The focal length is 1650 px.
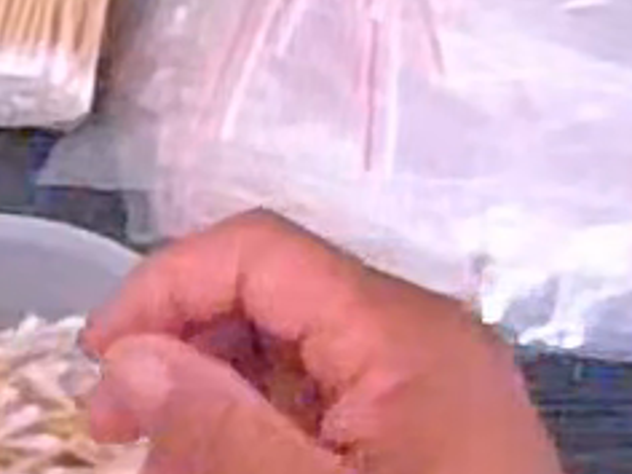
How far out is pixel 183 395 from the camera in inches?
13.14

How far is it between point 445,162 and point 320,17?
5.8 centimetres

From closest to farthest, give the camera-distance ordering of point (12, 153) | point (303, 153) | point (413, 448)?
point (413, 448), point (303, 153), point (12, 153)

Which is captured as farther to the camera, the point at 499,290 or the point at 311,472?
the point at 499,290

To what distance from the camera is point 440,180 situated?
0.49m

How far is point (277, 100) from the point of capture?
1.586ft

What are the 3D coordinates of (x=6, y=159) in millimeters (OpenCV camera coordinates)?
(-101, -25, 543)

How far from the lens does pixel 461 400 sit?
325 mm

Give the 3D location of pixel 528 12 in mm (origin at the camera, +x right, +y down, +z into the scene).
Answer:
(65, -69, 501)

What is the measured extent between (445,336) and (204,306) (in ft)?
0.17

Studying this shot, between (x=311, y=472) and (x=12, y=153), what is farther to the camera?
(x=12, y=153)

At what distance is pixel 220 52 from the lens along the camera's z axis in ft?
1.62

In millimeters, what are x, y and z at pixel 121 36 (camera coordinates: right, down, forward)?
(-65, -67, 550)

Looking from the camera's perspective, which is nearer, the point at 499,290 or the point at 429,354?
the point at 429,354

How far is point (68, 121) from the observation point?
0.53m

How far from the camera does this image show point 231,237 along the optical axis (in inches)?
13.47

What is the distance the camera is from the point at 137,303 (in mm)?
347

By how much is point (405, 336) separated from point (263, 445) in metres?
0.04

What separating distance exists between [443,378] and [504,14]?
0.666ft

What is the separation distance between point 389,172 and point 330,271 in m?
0.15

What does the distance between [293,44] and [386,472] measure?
8.01 inches

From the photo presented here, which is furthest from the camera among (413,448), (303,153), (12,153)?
(12,153)

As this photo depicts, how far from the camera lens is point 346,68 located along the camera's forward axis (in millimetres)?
492
